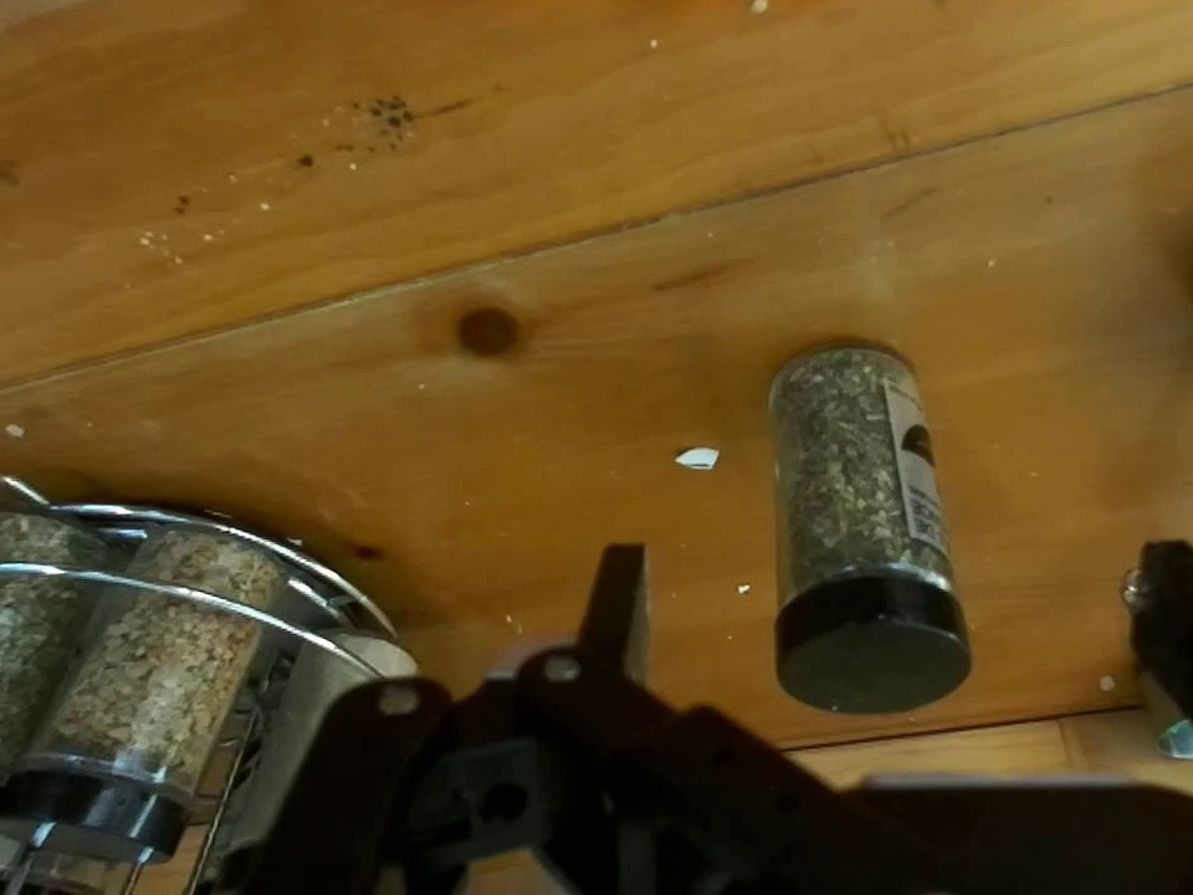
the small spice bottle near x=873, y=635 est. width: 1.6 in
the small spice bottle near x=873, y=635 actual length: 3.8 in
